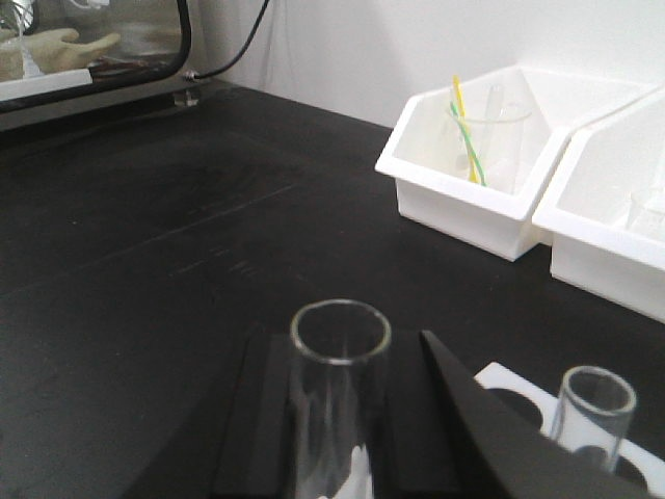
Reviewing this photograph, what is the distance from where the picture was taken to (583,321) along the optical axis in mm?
395

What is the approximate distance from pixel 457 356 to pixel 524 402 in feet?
0.181

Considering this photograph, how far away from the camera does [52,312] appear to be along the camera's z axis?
0.413m

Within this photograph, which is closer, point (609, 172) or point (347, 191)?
point (609, 172)

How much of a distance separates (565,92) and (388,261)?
29.1 cm

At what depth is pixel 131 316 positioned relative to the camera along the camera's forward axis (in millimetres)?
408

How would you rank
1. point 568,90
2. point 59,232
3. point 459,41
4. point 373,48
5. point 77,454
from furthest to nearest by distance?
point 373,48
point 459,41
point 568,90
point 59,232
point 77,454

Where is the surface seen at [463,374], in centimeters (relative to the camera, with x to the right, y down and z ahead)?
(2.3, 2.5, 9.0)

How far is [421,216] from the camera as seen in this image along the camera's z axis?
514 mm

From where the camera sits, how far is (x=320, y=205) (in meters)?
0.592

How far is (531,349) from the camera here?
37.1 centimetres

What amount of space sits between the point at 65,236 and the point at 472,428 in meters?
0.537

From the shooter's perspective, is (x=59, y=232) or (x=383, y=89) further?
(x=383, y=89)

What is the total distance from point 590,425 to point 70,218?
540 millimetres

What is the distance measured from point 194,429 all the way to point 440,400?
4.0 centimetres

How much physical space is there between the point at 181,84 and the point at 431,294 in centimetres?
65.0

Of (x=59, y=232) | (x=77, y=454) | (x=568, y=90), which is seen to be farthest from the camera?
(x=568, y=90)

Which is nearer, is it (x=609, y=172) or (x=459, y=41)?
(x=609, y=172)

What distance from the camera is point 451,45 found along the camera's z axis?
26.08 inches

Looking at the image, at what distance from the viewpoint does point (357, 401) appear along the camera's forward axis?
0.291ft

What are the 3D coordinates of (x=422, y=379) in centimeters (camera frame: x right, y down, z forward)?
(1.6, 2.7, 9.3)

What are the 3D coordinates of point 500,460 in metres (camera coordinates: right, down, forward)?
(0.021, 0.029, 0.066)

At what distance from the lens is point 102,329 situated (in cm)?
39.5
